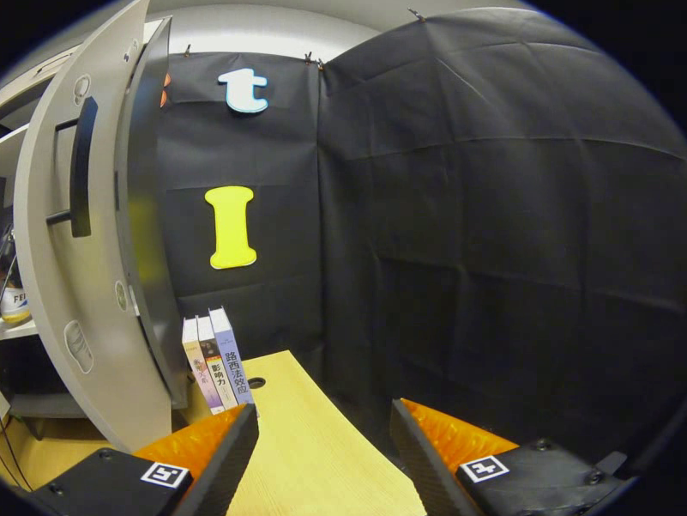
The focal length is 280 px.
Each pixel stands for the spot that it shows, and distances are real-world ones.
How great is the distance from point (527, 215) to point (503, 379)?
1.514 feet

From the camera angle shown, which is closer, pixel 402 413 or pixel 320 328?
pixel 402 413

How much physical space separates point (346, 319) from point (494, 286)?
58.6cm

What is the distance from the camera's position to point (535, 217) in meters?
0.492

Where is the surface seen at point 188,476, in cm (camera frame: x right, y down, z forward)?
(-5.0, 8.1, 5.1)

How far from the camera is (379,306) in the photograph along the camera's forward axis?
88.2 cm

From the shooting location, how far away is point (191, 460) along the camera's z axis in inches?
2.53

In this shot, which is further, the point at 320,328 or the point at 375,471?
the point at 320,328

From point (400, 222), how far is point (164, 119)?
87.2 cm

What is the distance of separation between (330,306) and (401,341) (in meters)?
0.358

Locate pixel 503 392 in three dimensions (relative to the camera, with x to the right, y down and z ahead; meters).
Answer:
(0.440, 0.383, 0.551)

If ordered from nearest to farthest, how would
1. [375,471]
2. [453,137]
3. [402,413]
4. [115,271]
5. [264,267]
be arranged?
[402,413] < [115,271] < [375,471] < [453,137] < [264,267]

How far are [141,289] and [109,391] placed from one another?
0.213m

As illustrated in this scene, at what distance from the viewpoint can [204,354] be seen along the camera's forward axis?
1.437 feet

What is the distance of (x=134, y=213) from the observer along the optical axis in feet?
1.132

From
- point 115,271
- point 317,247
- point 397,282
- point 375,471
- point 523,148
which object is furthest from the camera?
point 317,247

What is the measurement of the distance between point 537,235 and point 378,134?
1.903ft

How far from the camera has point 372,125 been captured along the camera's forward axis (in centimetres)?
81.2

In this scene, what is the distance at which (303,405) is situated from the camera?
53.5 centimetres

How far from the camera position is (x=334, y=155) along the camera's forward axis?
964mm

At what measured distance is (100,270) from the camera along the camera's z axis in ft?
0.737

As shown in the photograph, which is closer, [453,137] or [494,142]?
[494,142]

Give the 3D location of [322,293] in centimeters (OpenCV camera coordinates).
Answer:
(-8.6, 16.2, 110.4)
